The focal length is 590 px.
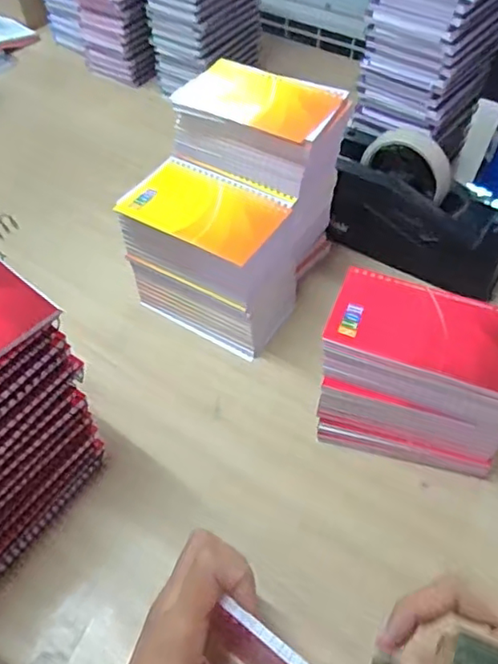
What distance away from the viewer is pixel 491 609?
30.5 centimetres

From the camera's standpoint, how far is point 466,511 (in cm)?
45.6

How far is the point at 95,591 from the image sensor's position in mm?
422

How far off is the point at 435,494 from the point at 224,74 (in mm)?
399

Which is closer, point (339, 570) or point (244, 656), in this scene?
point (244, 656)

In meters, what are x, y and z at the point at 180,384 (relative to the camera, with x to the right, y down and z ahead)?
(-0.060, 0.045, 0.514)

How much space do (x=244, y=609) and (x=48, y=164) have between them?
668 millimetres

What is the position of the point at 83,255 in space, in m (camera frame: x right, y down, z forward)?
(-0.200, -0.092, 0.707)

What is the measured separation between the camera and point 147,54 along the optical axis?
2.710ft

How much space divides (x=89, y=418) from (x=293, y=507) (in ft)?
0.556

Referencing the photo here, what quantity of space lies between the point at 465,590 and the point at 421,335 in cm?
17.1

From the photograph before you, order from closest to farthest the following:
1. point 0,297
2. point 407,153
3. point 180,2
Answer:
1. point 0,297
2. point 407,153
3. point 180,2

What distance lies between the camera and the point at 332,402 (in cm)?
46.4

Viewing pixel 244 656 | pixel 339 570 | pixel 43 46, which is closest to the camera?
pixel 244 656

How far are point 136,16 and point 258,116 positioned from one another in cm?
40.8

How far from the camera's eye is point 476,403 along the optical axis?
42.2cm

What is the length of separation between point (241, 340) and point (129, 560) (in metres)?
0.200

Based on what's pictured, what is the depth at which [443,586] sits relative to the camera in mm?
317

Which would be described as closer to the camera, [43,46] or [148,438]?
[148,438]

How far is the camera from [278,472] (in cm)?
47.8

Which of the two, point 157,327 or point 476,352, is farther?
point 157,327

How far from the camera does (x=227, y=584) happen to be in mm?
326

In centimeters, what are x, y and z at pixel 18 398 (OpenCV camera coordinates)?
(-13.8, 4.0, 35.7)
